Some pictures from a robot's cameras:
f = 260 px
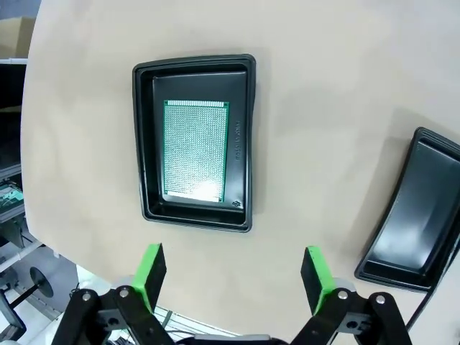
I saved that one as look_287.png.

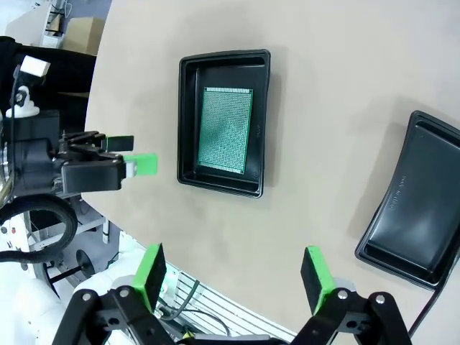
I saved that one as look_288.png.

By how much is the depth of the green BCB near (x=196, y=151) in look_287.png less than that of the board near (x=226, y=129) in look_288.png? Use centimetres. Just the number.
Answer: 6.3
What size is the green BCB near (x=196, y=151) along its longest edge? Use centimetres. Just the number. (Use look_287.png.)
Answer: 11.7
